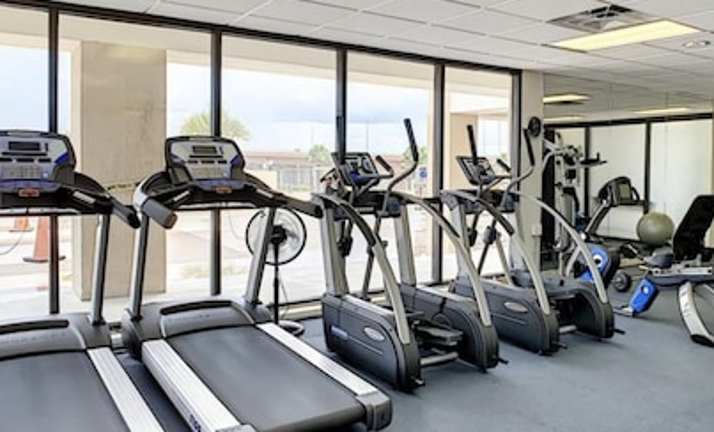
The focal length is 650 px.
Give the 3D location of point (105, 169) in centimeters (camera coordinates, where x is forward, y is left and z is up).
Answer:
(650, 239, 45)

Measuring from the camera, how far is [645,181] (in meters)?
11.3

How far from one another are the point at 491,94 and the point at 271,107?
9.87 feet

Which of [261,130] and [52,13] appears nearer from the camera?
[52,13]

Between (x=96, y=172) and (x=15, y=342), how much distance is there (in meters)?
2.83

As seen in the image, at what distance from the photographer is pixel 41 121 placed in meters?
5.16

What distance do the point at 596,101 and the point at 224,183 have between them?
24.3 ft

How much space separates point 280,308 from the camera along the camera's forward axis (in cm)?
611

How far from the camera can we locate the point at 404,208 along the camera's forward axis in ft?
17.3

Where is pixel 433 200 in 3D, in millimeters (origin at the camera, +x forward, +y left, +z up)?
(5951, -712, 140)

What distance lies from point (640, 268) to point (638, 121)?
3.80 meters

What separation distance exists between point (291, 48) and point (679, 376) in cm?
432

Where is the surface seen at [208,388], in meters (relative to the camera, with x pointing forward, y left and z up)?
(3.51, 0.77, -0.91)

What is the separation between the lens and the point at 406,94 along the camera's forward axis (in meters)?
7.15

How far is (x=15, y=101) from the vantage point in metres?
5.18

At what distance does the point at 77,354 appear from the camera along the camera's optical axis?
3.90 metres

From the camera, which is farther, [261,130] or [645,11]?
[261,130]

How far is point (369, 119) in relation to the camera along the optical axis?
6.64 metres

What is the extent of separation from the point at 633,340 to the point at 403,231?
2.15 m

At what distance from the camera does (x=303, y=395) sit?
134 inches

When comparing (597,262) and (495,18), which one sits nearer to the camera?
(495,18)

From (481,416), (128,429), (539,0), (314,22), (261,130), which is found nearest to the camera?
(128,429)

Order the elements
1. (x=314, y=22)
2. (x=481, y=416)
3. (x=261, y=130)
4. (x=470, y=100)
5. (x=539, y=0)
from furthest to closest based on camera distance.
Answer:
1. (x=470, y=100)
2. (x=261, y=130)
3. (x=314, y=22)
4. (x=539, y=0)
5. (x=481, y=416)
